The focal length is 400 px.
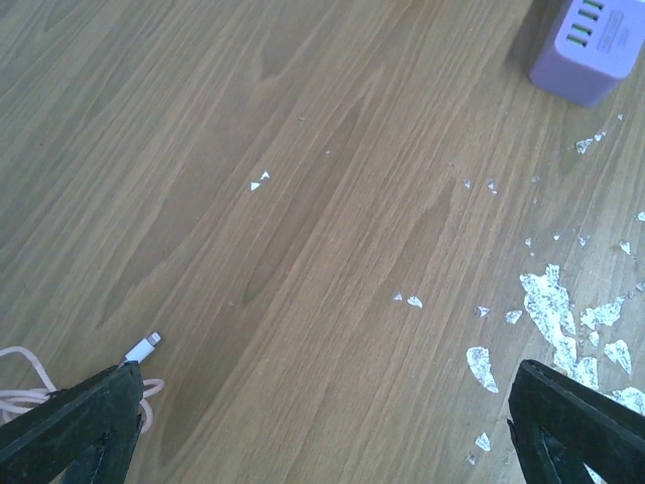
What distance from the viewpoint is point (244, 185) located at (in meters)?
0.256

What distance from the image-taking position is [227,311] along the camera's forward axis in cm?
23.6

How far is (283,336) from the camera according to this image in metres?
0.232

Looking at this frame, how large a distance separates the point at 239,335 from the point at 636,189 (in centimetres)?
26.5

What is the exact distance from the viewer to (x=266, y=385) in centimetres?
22.5

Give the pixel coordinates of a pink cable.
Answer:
(139, 350)

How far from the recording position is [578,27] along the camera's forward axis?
0.248 metres

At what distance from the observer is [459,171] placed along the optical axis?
255 mm

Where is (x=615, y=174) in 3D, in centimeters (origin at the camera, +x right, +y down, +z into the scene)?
(19.0, -4.6, 25.3)

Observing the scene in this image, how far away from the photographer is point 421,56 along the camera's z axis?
0.277m

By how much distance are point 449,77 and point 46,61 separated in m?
0.289

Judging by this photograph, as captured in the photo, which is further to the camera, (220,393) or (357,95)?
(357,95)

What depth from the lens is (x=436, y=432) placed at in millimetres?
217

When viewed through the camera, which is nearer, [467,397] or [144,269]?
[467,397]

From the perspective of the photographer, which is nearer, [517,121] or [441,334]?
[441,334]

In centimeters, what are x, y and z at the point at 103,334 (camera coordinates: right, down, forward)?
(-13.0, 5.2, 23.4)

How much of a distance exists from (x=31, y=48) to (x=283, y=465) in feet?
1.093

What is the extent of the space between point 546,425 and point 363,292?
0.159m
